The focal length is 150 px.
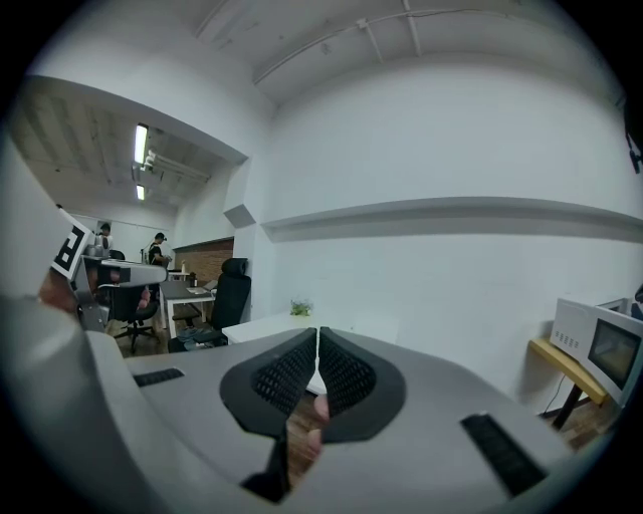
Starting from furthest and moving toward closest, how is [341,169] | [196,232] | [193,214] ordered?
1. [193,214]
2. [196,232]
3. [341,169]

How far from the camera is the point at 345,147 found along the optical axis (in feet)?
3.015

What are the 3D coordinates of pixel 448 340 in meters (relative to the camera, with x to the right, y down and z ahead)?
(0.718, 0.493, 0.636)

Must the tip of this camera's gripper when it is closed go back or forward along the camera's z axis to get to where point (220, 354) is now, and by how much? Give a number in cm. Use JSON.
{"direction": "back", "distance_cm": 4.1}

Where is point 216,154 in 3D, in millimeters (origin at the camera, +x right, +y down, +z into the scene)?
(-1062, -1012, 1189)

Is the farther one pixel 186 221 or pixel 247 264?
pixel 186 221

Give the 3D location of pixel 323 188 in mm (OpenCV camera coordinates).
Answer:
(11, -446, 980)

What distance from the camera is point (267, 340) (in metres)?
0.090

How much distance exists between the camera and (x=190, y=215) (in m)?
3.216

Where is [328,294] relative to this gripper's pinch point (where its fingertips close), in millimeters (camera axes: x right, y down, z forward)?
(54, 242, 962)

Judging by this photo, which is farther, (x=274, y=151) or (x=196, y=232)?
(x=196, y=232)

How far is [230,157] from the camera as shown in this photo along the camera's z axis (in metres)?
1.270

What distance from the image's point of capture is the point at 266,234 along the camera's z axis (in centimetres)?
138.9

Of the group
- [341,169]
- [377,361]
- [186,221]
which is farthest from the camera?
[186,221]

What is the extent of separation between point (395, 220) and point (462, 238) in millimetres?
410

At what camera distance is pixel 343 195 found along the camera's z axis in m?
0.893

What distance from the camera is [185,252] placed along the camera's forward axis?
3589mm

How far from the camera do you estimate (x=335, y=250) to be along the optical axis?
107.6cm

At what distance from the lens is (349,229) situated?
1036mm

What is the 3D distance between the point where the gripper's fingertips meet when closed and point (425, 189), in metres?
0.846

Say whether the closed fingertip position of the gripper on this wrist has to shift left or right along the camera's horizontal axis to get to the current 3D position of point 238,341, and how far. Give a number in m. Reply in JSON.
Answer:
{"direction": "left", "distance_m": 0.384}

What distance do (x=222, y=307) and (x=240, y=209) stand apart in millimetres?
908

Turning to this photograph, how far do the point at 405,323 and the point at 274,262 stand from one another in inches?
45.90

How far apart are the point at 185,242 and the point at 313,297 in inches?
162.23

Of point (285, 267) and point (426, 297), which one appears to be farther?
point (285, 267)

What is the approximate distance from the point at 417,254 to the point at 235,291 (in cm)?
136.8

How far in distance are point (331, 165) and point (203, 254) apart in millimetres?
3087
